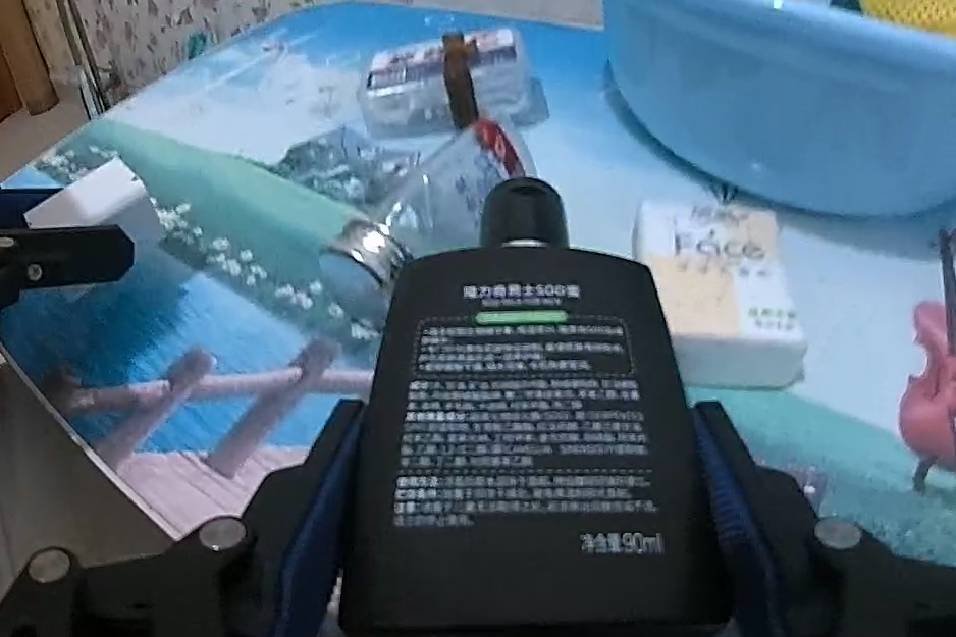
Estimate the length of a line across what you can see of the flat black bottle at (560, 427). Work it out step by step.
Actual size ≈ 5.9 cm
Opposite edges: (363, 423), (694, 430)
Apparent size = √((694 − 363)² + (430 − 423)²) = 331 px
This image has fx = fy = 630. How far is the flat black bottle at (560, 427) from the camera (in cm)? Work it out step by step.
Depth = focal length × actual size / apparent size = 630 × 5.9 / 331 = 11.2 cm
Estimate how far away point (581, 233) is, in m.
0.228
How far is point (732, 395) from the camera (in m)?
0.170
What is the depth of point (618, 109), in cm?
30.2
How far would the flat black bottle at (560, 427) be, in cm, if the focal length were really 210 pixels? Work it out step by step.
Depth = focal length × actual size / apparent size = 210 × 5.9 / 331 = 3.7 cm
